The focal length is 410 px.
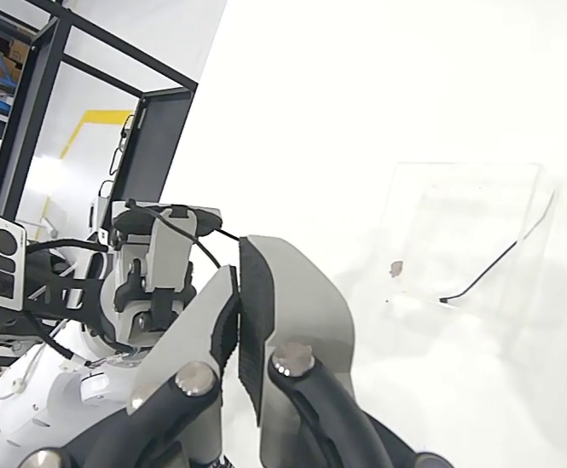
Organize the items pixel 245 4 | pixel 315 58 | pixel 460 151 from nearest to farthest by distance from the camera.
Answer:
pixel 460 151, pixel 315 58, pixel 245 4

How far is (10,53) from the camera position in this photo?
13.573 feet

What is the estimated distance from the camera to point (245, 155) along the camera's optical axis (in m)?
0.51

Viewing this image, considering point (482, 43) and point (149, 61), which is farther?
point (149, 61)

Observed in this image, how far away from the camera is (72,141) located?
346.6cm

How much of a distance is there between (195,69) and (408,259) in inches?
89.77

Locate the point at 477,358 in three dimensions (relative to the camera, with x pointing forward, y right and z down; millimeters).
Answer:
(273, 126, 84)

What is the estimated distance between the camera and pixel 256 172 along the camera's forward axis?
487 mm

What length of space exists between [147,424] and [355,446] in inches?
1.46

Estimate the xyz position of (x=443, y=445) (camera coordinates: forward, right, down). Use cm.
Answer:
(27.3, 10.5, 14.2)

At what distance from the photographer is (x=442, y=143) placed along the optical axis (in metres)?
0.33

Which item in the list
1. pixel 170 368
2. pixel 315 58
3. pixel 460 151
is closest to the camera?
pixel 170 368

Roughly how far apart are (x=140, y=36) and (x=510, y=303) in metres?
3.47

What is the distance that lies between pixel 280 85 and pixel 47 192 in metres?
3.71

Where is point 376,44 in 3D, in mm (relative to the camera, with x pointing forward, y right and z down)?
(409, 90, -182)

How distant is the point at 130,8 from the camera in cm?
344.2

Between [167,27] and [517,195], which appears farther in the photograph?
[167,27]

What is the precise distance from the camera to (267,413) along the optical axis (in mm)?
85

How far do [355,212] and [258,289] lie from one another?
0.915 feet

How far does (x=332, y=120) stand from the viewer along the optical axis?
0.42 meters

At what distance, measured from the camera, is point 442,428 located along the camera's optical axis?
276 mm

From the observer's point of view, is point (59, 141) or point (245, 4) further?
point (59, 141)
